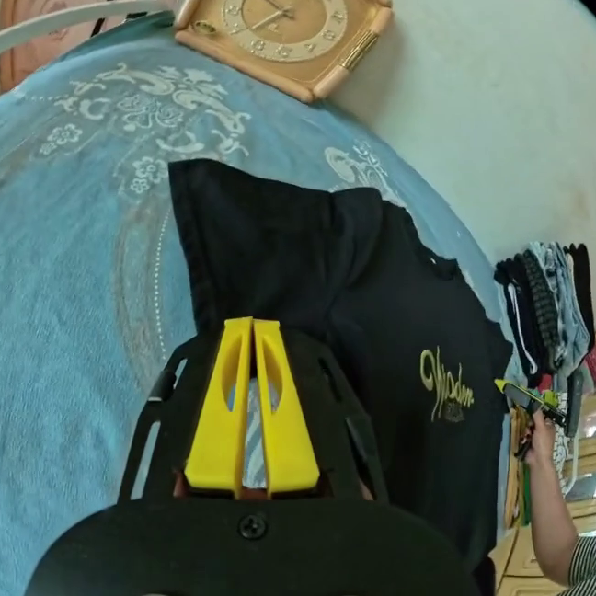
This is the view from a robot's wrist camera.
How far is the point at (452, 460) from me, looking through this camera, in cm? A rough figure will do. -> 39
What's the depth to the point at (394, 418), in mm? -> 332
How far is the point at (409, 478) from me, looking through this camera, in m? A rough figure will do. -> 0.32
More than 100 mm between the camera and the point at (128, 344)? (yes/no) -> Yes.
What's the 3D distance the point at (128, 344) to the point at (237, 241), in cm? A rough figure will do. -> 16
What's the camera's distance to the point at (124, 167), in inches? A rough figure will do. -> 10
